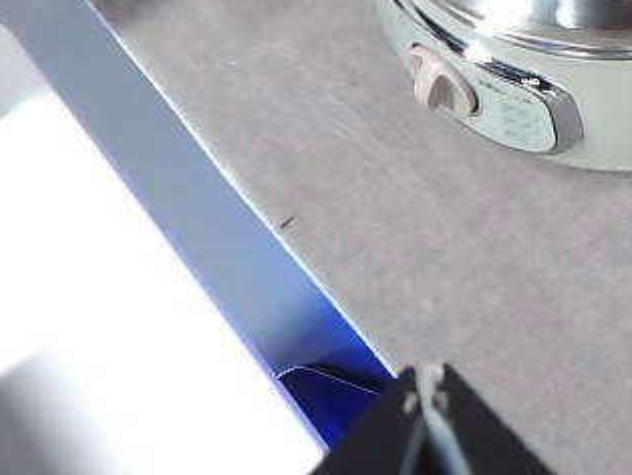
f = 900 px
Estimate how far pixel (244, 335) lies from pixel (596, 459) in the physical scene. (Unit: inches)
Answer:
The distance separating pixel (596, 459) and pixel (244, 335) is roughly 7.3 in.
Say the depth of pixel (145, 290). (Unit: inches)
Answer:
The scene depth at pixel (145, 290) is 19.5 in.
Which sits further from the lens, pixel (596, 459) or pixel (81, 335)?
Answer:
Given pixel (81, 335) and pixel (596, 459), the farther one from the lens is pixel (81, 335).
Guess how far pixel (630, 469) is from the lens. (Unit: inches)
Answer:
In this image, the depth of pixel (630, 469) is roughly 15.9 in.
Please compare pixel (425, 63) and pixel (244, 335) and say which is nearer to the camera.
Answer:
When pixel (425, 63) and pixel (244, 335) are compared by distance to the camera, the closer is pixel (425, 63).
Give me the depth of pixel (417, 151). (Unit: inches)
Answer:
In this image, the depth of pixel (417, 151) is roughly 19.0 in.
